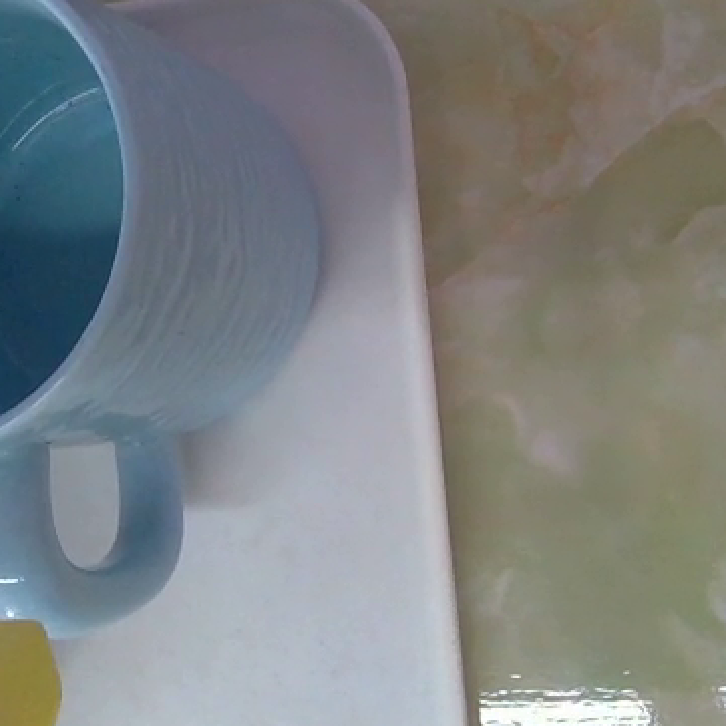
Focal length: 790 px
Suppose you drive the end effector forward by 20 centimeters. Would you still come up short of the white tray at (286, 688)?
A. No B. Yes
A. No
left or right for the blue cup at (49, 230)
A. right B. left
B. left
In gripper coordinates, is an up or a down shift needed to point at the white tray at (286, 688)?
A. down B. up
A. down
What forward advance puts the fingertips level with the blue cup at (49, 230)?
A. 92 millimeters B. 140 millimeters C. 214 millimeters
B. 140 millimeters
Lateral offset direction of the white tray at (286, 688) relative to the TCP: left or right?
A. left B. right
A. left
